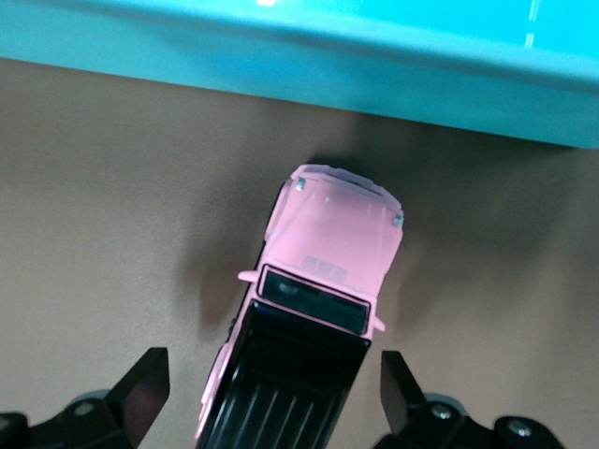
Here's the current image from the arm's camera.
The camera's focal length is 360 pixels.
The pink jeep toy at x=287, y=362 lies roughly 4.5 cm from the fingertips.
